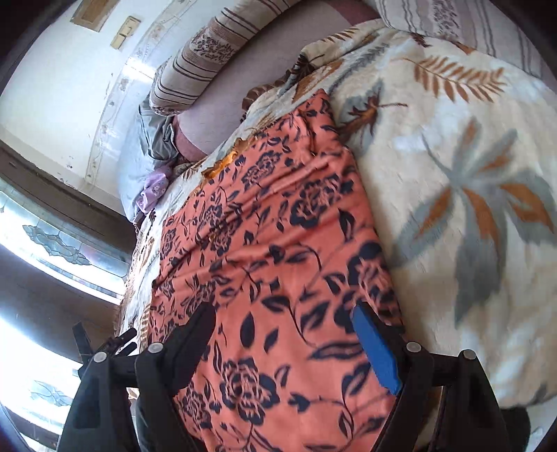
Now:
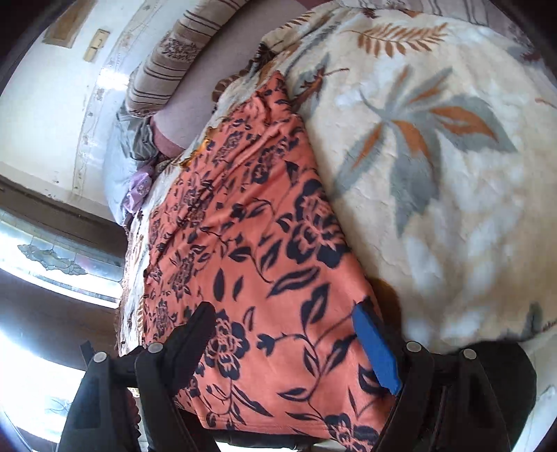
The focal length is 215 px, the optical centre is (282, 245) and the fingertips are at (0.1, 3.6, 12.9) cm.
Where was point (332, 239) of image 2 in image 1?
[390, 319]
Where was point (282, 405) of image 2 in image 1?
out of view
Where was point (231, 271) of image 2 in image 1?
[263, 319]
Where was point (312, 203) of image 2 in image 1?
[370, 270]
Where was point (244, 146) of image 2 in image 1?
[283, 172]
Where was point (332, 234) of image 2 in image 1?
[391, 312]
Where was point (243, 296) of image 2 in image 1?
[277, 351]
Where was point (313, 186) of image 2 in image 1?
[372, 250]
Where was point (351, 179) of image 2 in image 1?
[414, 250]
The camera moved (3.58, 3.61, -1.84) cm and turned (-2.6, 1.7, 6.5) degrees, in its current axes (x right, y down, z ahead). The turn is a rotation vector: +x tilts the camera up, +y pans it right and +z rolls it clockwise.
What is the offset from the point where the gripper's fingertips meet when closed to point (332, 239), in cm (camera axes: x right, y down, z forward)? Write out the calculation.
In image 1: (390, 319)
Lens distortion: too large to triangulate
Depth by eye ≈ 13.7 cm
Right of the camera = (x - centre x) × depth / focal length = (332 - 282) × 13.7 / 215 = 3.2 cm
Down from the camera = (y - centre y) × depth / focal length = (239 - 245) × 13.7 / 215 = -0.4 cm
From the fingertips = (right, down, depth) - fingertips = (3.2, -0.4, 13.7) - (0.1, 3.6, 12.9) = (3.1, -4.0, 0.8) cm
Would closing now pinch that exact spot? no
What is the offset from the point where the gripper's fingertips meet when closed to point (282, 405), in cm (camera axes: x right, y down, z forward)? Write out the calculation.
In image 1: out of view, so can't triangulate
Depth by eye ≈ 13.6 cm
Right of the camera ≈ 0.0 cm
Down from the camera ≈ 12.8 cm
From the fingertips = (right, down, depth) - fingertips = (0.0, 12.8, 13.6) - (0.1, 3.6, 12.9) = (-0.1, 9.2, 0.7) cm
Would closing now pinch that exact spot? no
